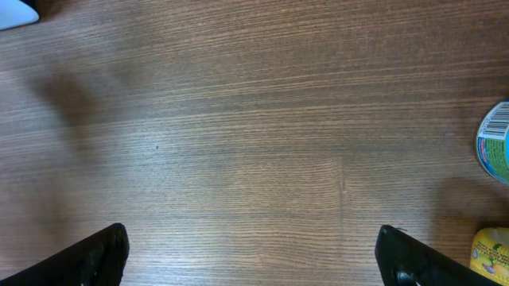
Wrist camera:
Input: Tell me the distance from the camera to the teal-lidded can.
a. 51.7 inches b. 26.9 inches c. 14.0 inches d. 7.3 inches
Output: d.
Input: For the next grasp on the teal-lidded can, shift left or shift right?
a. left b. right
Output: b.
